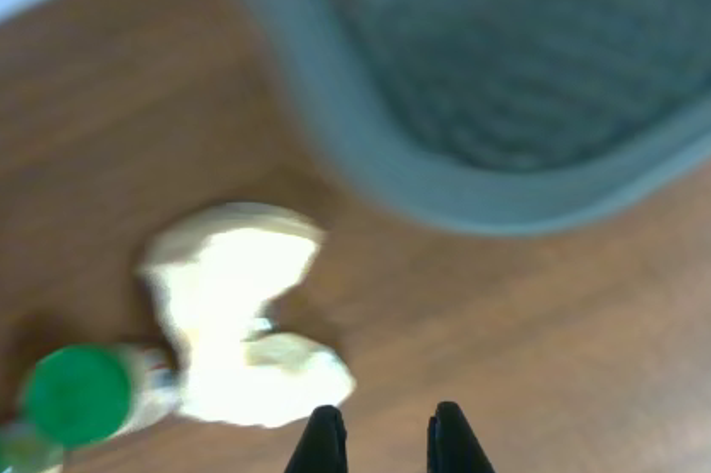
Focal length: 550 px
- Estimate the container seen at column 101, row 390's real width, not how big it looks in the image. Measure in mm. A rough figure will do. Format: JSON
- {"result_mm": 63}
